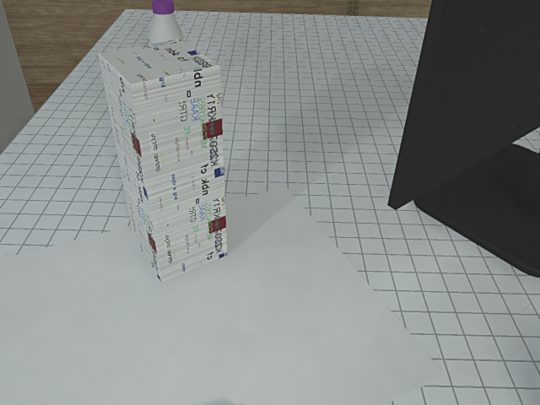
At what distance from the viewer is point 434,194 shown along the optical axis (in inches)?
22.16

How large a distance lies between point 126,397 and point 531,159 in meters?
0.56

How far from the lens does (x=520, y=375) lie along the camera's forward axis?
38.6cm

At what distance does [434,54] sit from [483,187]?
0.33 metres

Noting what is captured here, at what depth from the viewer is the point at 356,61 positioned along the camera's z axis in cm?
91.7

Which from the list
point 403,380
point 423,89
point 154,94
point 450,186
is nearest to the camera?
point 423,89

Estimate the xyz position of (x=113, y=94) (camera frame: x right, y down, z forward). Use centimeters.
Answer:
(-12.3, -8.5, 38.0)

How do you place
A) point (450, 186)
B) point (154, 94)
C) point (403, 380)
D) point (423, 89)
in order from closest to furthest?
point (423, 89) → point (154, 94) → point (403, 380) → point (450, 186)

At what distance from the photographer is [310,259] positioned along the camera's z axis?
485 mm

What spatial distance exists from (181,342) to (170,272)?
7.5cm

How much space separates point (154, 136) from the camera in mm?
367

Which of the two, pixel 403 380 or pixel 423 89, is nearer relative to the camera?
pixel 423 89

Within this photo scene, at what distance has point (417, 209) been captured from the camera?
1.822ft

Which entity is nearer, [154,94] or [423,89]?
[423,89]

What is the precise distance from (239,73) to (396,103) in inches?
10.93

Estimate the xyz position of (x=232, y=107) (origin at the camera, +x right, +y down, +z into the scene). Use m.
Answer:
(-0.058, -0.147, 0.749)

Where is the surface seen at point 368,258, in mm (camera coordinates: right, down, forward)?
(99, 57, 489)

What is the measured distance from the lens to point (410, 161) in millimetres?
339

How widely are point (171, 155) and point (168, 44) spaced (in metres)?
0.10

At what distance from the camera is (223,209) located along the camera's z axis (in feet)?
1.47

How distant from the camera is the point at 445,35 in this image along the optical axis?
288mm

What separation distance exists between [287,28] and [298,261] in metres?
0.73
